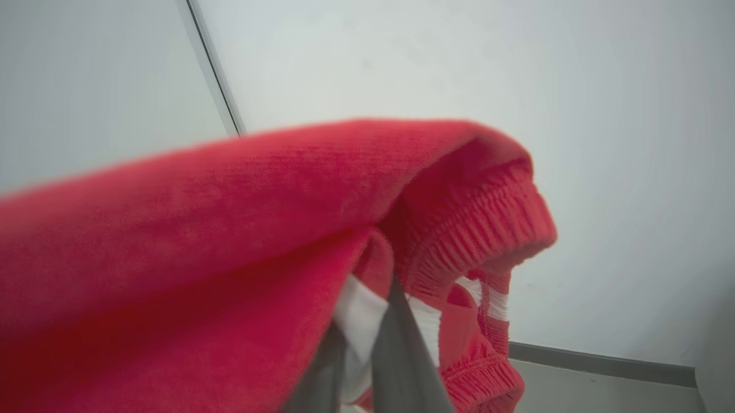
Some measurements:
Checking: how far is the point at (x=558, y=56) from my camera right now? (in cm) 37.3
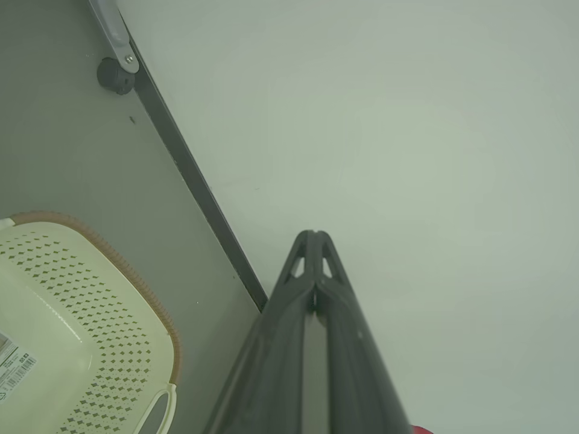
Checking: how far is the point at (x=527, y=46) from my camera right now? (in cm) 44.0
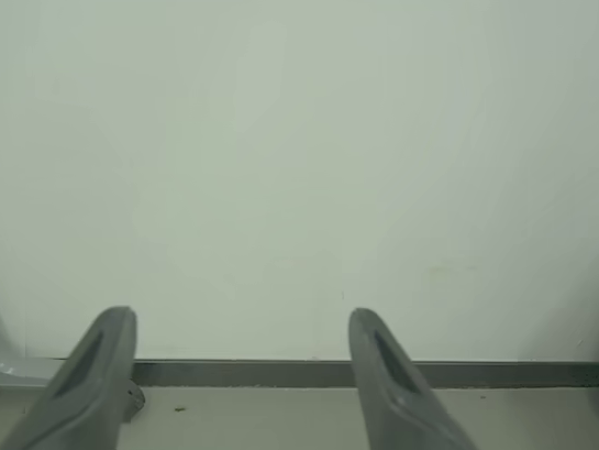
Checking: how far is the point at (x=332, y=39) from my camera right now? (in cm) 61.4
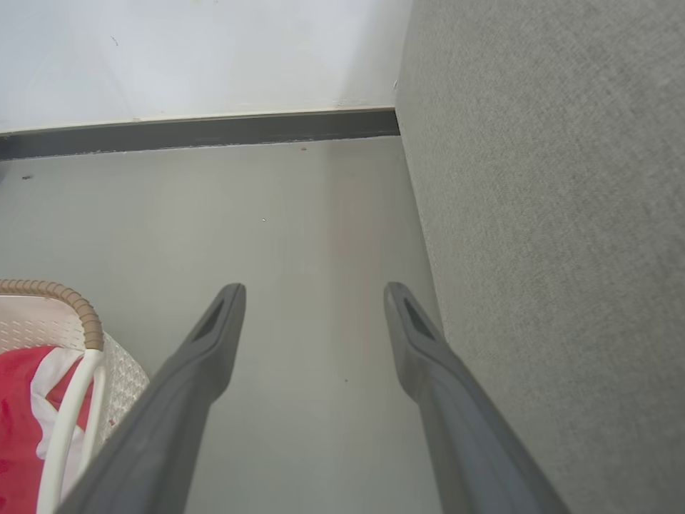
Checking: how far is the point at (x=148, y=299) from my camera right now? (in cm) 42.2
